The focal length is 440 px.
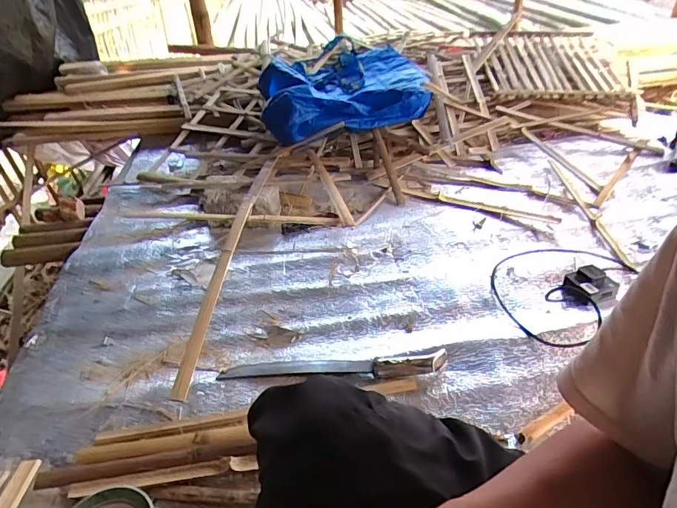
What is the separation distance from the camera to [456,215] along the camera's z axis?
44.80 inches

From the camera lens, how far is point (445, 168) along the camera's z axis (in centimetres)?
136.6

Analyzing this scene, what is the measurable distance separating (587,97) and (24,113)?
206.8 centimetres

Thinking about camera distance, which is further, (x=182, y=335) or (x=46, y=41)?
(x=46, y=41)

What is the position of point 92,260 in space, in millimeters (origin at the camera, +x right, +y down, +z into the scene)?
(-601, 15, 1084)

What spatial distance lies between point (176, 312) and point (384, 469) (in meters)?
0.621

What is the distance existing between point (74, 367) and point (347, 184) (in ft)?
2.630

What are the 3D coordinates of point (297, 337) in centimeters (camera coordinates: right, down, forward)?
(-8.1, 16.4, 87.4)

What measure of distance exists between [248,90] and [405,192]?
73.2 cm

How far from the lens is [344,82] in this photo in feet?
4.752

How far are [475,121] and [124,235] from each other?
1.135 m

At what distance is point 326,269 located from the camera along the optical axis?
1022mm

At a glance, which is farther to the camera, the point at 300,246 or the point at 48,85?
the point at 48,85

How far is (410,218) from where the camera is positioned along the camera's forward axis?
1159 millimetres

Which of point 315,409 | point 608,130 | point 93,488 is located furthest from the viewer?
point 608,130

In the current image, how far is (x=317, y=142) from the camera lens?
1.365m

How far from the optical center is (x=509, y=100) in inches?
60.80

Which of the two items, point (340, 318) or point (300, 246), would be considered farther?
point (300, 246)

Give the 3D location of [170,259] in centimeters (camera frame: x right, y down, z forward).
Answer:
(-40.7, 1.3, 107.7)

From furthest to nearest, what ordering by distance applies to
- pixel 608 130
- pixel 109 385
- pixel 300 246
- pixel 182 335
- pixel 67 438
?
1. pixel 608 130
2. pixel 300 246
3. pixel 182 335
4. pixel 109 385
5. pixel 67 438

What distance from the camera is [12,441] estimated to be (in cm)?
71.0

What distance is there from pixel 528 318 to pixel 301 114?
826 mm

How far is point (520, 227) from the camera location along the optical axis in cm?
109.7
